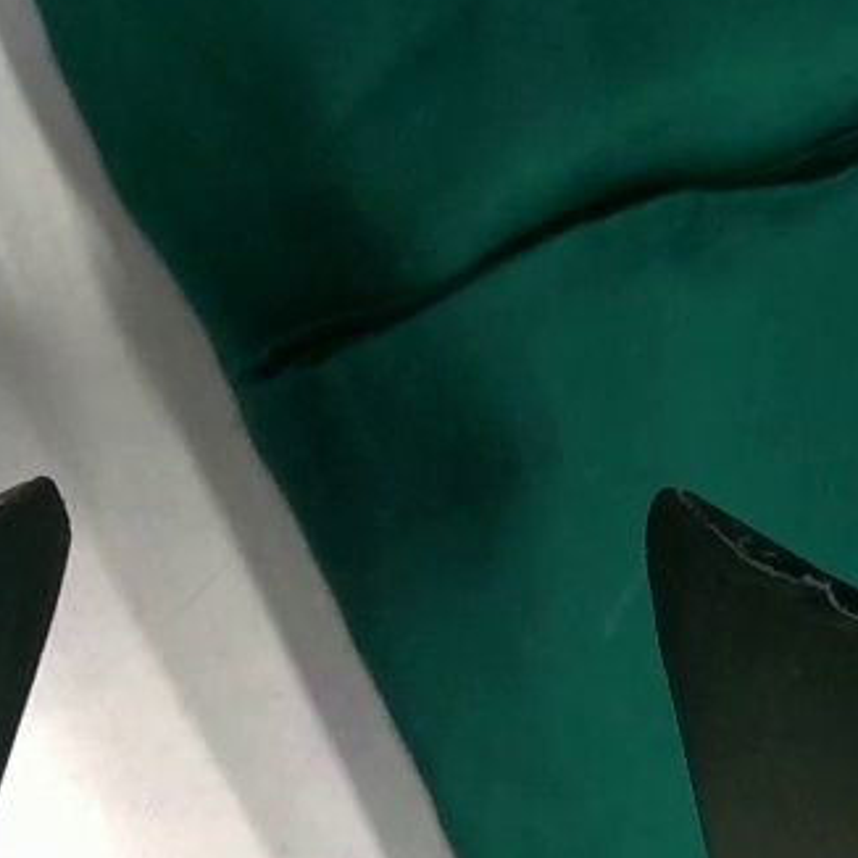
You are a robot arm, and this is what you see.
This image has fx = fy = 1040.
Distance from the fingertips to the green cloth located at (456,51): 7 centimetres.
